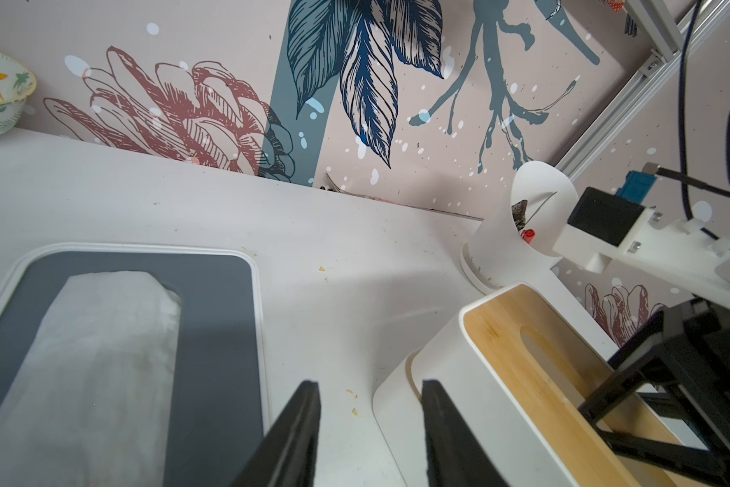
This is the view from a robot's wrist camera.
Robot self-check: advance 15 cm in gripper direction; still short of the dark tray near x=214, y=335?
no
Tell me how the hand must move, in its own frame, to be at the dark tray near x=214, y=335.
left: 12.8 cm, down: 8.1 cm, forward: 10.3 cm
